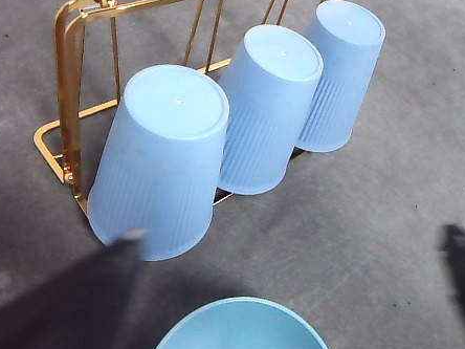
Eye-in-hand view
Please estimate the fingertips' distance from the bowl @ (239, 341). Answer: The bowl @ (239, 341) lies roughly 227 millimeters from the fingertips.
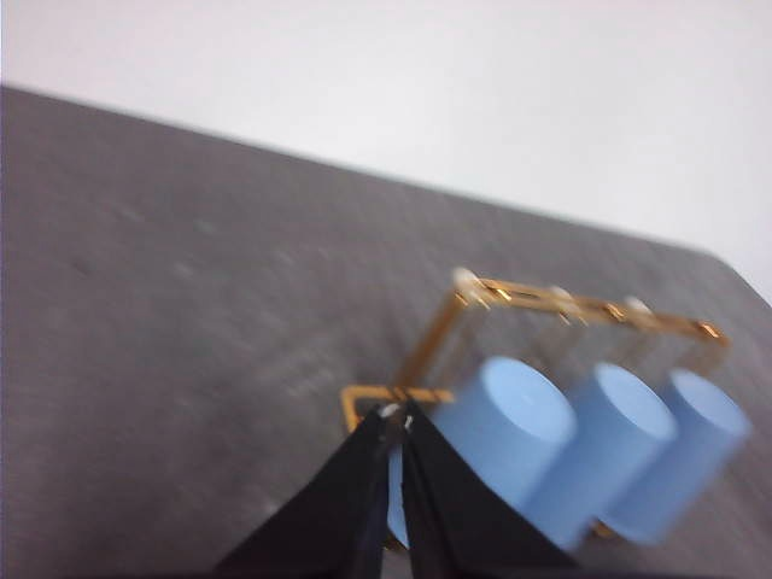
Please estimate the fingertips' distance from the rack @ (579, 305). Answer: The rack @ (579, 305) lies roughly 256 millimeters from the fingertips.
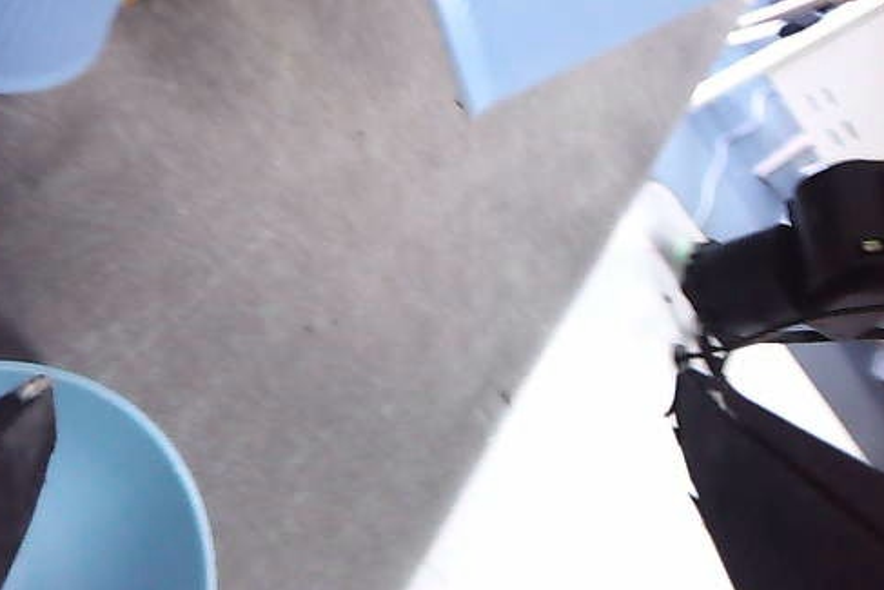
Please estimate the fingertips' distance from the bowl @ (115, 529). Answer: The bowl @ (115, 529) lies roughly 184 millimeters from the fingertips.
